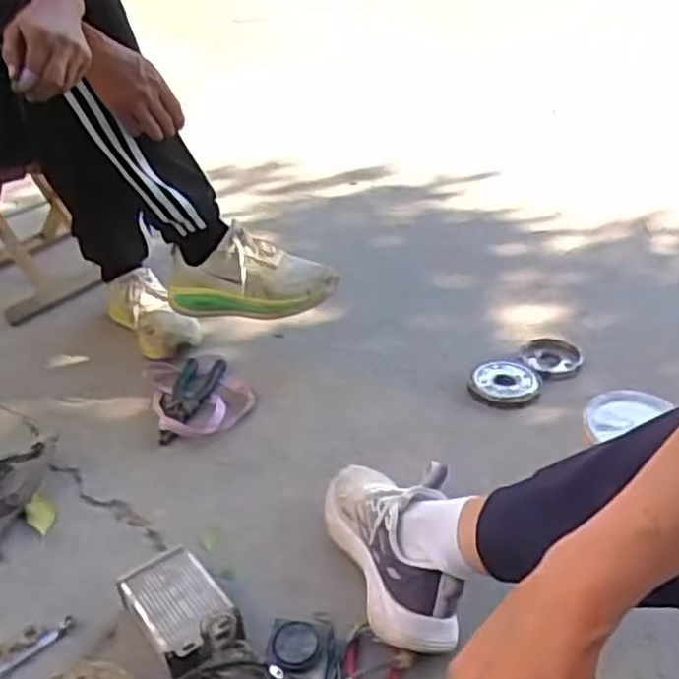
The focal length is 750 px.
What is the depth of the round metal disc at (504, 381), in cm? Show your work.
Endpoints: (468, 380), (540, 386)
True size ≈ 11.1 cm
Apparent size = √((540 − 468)² + (386 − 380)²) = 72 px
Depth = focal length × true size / apparent size = 750 × 11.1 / 72 = 115.6 cm
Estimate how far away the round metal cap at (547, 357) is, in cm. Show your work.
Endpoints: (519, 357), (583, 357)
True size ≈ 10.4 cm
Apparent size = 583 − 519 = 64 px
Depth = focal length × true size / apparent size = 750 × 10.4 / 64 = 121.9 cm
